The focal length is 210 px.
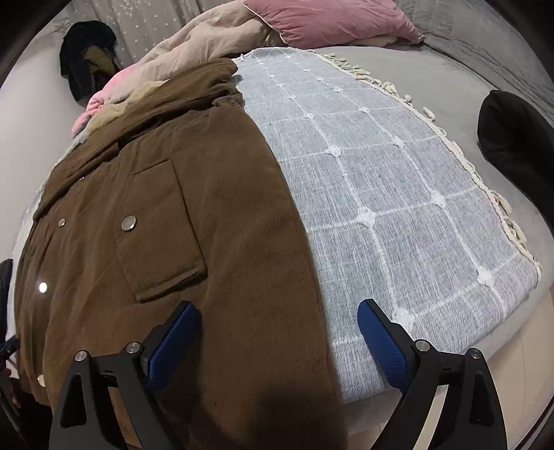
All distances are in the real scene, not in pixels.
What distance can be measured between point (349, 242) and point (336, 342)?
0.068 meters

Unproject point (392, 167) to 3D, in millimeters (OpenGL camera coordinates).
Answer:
(103, 69, -166)

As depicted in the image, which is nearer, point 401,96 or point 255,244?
point 255,244

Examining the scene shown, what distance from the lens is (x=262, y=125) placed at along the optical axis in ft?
0.723

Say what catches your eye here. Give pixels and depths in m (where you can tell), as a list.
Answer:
- beige-pink quilt [207,37]
- pink pillow [329,17]
- grey bed [467,80]
- light blue checked blanket [381,193]: 0.155 m
- black garment [512,135]

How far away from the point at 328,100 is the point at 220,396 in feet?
1.063

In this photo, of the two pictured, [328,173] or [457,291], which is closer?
[457,291]

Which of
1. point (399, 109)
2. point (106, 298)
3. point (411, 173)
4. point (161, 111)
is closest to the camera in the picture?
point (106, 298)

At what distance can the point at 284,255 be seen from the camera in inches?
4.76

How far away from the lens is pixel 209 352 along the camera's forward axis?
0.101 m

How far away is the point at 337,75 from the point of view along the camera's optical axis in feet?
0.956

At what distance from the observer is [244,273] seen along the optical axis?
0.386 feet

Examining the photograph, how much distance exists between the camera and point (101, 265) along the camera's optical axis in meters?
0.135

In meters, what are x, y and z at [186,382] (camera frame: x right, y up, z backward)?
(-0.051, -0.077, -0.092)

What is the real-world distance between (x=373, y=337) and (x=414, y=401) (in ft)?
0.168

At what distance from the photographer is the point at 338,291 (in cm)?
12.7

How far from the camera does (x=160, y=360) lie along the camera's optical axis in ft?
0.217

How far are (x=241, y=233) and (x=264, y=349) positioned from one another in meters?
0.069
